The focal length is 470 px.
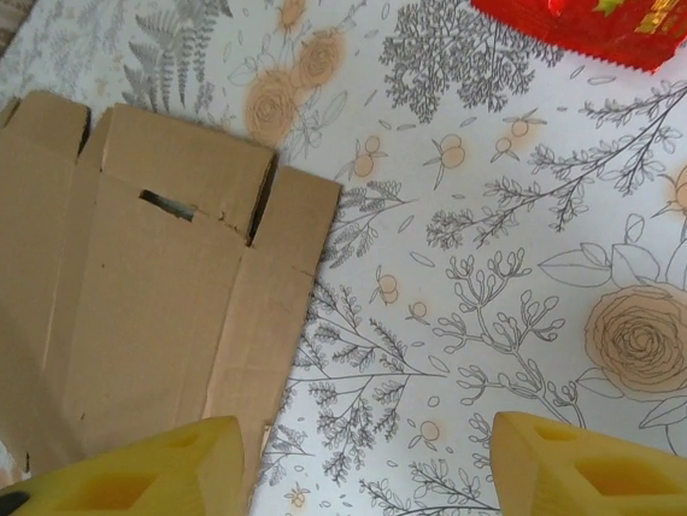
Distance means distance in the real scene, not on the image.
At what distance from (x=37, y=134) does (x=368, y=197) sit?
366 millimetres

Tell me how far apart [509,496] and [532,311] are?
0.112 metres

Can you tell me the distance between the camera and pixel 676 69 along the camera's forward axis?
15.7 cm

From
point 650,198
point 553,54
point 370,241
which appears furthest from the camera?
point 370,241

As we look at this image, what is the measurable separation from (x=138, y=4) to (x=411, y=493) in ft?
1.258

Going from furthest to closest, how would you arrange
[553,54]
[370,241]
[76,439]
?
1. [76,439]
2. [370,241]
3. [553,54]

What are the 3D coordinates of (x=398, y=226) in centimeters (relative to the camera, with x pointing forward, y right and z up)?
(22.2, 2.6, 1.5)

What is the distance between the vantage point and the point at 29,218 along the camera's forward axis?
442mm

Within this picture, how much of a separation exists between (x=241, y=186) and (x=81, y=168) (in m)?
0.192

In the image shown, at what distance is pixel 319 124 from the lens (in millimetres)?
252

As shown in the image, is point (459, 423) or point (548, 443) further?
point (459, 423)

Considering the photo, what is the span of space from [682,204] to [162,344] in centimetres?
29.7

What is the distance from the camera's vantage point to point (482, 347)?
0.646 feet

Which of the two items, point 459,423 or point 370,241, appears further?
point 370,241

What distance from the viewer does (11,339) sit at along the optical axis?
1.532 feet

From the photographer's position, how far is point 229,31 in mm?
297

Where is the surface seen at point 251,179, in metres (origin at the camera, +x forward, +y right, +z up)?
(0.272, -0.053, 0.045)

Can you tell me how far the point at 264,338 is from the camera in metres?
0.266

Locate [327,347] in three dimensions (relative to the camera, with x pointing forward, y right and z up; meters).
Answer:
(0.247, -0.008, -0.047)

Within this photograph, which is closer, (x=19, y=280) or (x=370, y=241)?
(x=370, y=241)

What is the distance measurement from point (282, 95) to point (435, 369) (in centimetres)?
17.2

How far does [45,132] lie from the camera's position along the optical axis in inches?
16.97

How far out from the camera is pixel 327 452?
0.246 meters
